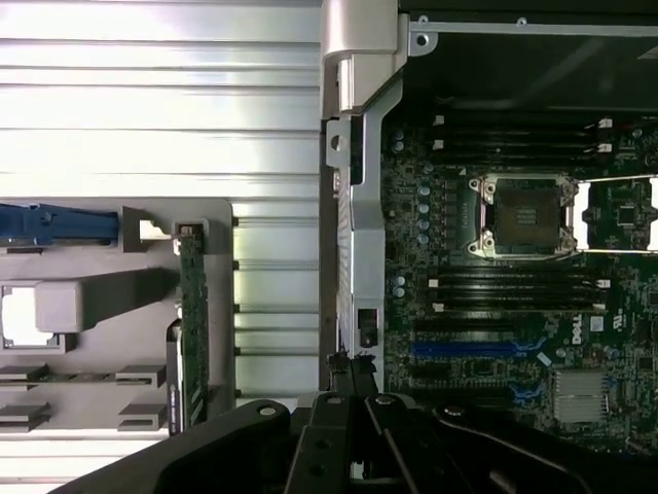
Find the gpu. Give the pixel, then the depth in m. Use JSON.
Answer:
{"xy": [191, 319], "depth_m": 0.303}

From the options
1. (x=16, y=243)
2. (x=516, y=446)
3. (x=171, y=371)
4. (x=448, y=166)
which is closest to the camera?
(x=516, y=446)

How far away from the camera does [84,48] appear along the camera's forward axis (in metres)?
0.362

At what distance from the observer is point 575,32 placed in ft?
0.664

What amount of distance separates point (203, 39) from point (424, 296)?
11.90 inches

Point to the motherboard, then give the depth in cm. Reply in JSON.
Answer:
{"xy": [411, 205], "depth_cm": 35.1}

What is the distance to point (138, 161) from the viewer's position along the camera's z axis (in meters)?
0.365

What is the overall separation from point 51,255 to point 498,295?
0.398 meters

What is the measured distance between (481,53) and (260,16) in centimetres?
22.0

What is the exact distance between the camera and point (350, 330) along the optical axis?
208 mm

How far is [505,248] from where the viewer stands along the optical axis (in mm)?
352

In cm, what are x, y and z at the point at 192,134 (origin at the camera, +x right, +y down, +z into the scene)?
(-12.2, -10.6, 36.4)

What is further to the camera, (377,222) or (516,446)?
(377,222)

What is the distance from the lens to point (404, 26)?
0.658 feet

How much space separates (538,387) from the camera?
0.347 metres

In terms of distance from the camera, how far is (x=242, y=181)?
1.198 ft

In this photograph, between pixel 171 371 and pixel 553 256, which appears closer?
pixel 171 371

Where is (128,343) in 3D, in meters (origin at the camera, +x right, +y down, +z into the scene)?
(-0.181, 0.082, 0.363)

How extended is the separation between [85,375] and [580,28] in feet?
1.423
